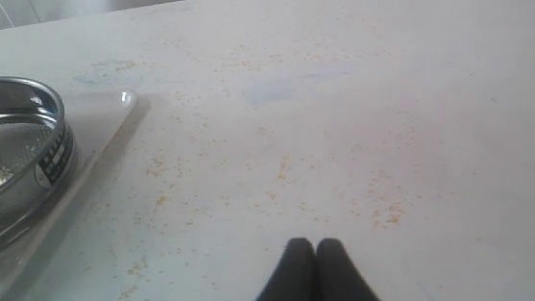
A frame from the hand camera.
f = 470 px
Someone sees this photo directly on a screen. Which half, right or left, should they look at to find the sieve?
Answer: left
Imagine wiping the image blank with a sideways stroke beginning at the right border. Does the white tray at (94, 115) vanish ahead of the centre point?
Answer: no
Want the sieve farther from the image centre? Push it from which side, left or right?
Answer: right
